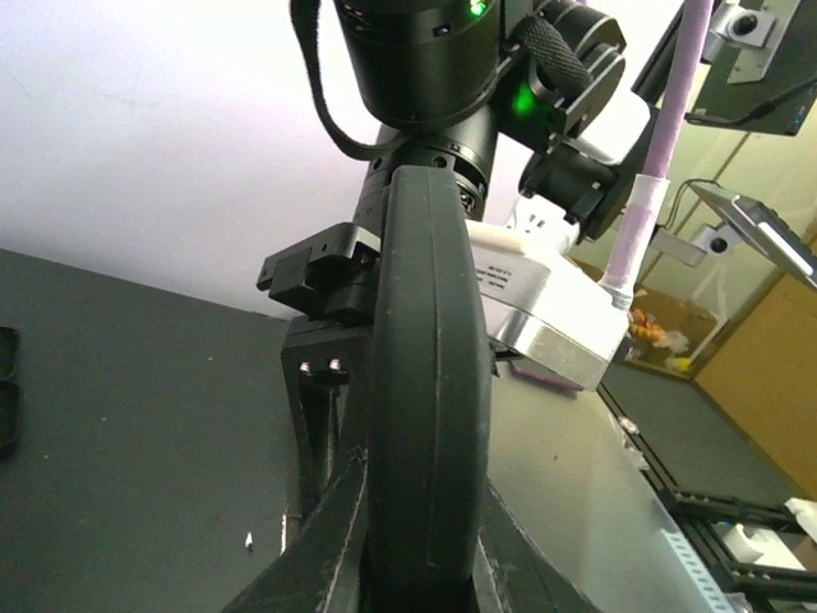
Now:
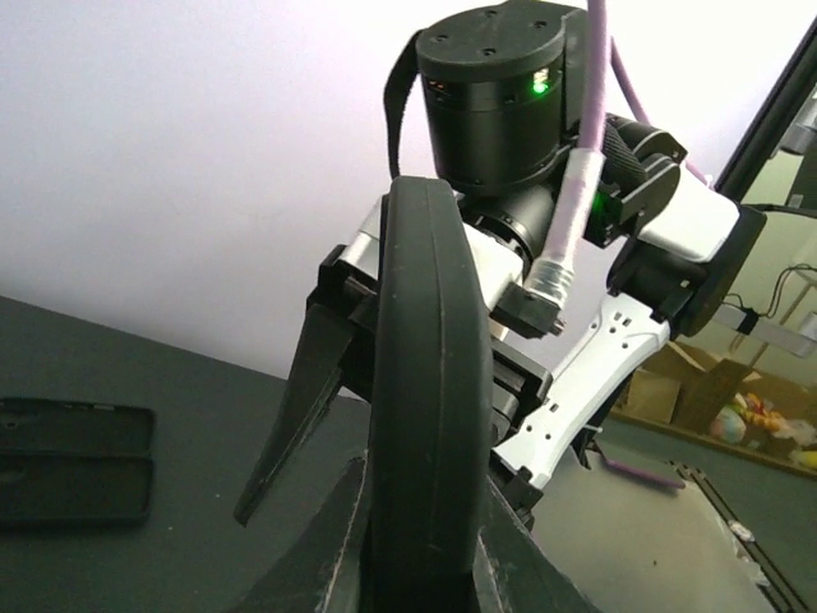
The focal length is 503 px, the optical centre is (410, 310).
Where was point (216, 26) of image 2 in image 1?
out of view
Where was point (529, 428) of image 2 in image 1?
hidden
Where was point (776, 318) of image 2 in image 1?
[672, 229]
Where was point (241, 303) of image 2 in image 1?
[122, 208]
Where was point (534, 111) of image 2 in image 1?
moved
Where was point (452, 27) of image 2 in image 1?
moved
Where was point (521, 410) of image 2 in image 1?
moved
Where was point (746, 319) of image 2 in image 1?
hidden
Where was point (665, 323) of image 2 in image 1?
[577, 225]
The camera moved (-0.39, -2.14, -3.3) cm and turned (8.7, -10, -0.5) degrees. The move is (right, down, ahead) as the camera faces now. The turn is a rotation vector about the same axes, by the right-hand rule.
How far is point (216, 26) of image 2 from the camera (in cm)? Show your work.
Match in image 1: out of view, so can't triangulate
Estimated depth ≈ 59.3 cm
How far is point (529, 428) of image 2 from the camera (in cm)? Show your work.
Match in image 1: hidden, so can't triangulate
Estimated depth ≈ 46.5 cm
